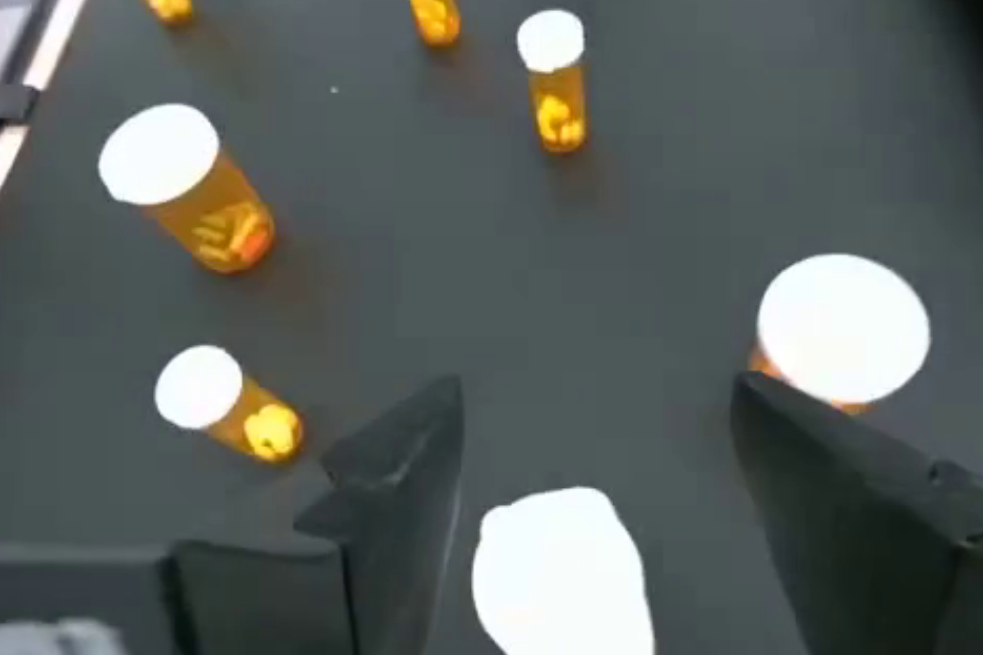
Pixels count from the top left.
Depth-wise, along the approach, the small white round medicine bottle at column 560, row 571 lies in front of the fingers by 3.1 centimetres.
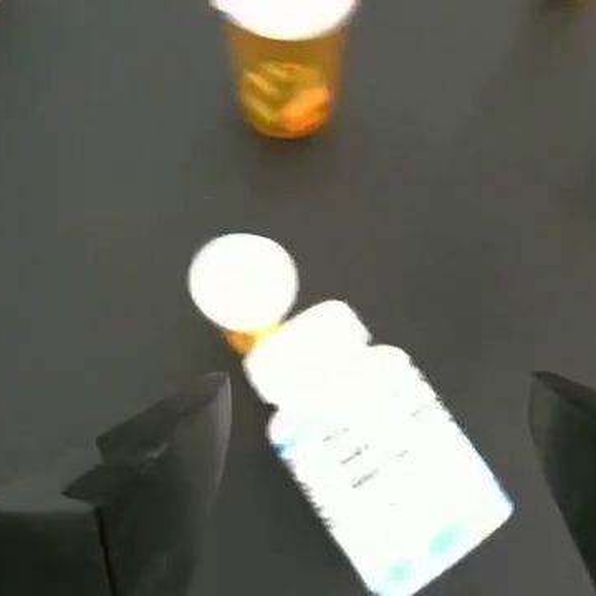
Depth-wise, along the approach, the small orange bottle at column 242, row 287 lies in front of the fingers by 4.3 centimetres.
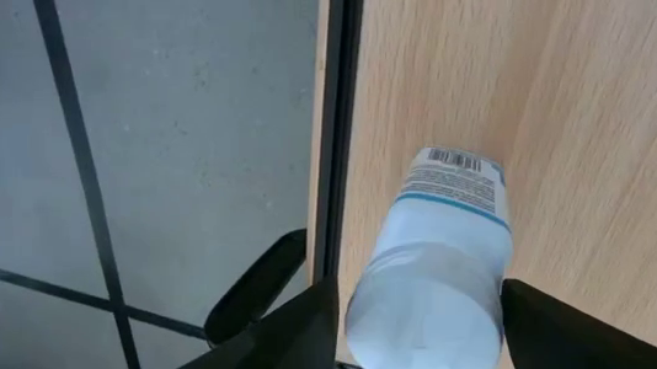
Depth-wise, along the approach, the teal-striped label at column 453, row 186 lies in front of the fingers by 2.0 centimetres.
